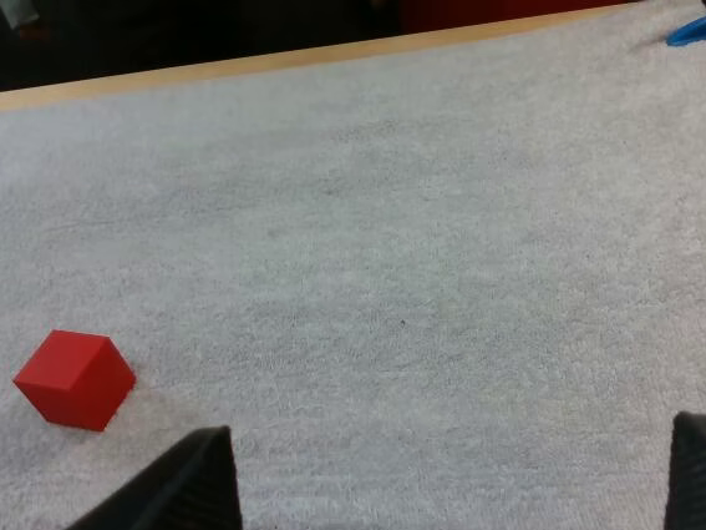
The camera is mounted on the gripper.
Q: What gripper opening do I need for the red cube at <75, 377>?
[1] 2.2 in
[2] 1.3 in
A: 1
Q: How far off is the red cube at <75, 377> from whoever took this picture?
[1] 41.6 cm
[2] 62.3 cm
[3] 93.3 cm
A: 1
